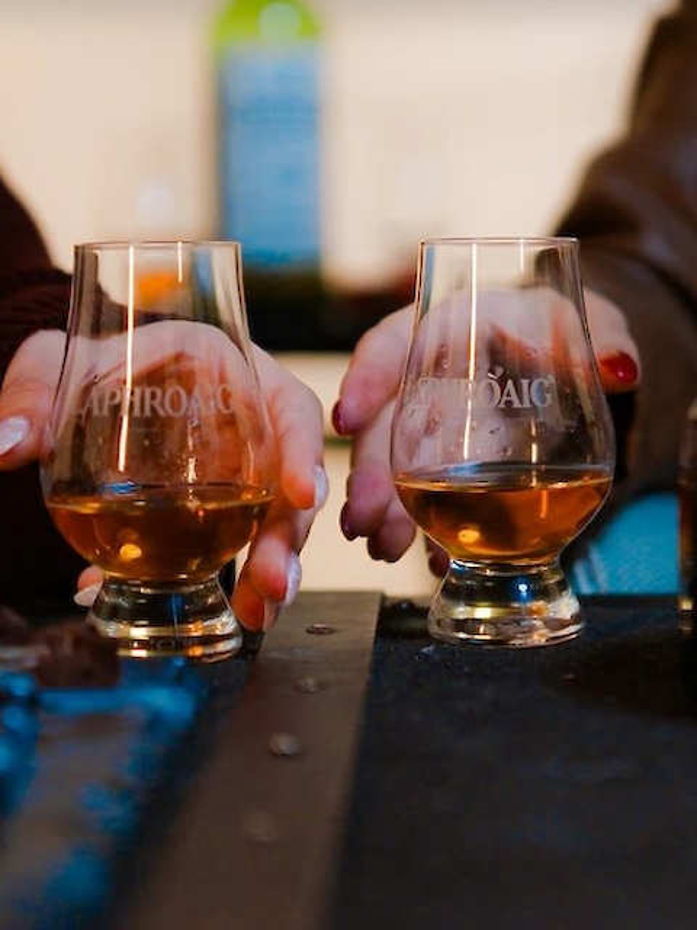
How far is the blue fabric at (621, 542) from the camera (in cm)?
87.0
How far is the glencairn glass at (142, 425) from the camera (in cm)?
56.4
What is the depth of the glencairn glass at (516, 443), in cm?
57.7
